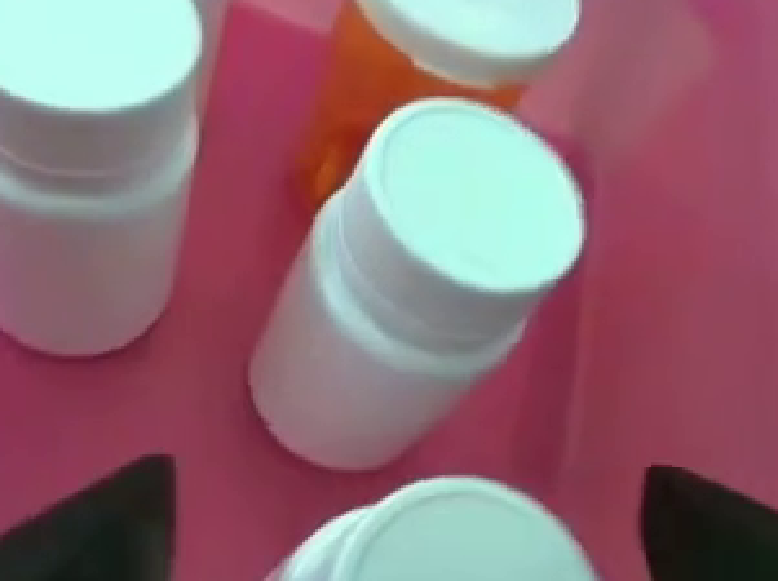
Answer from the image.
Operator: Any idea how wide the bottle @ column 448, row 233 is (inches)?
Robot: about 1.5 inches
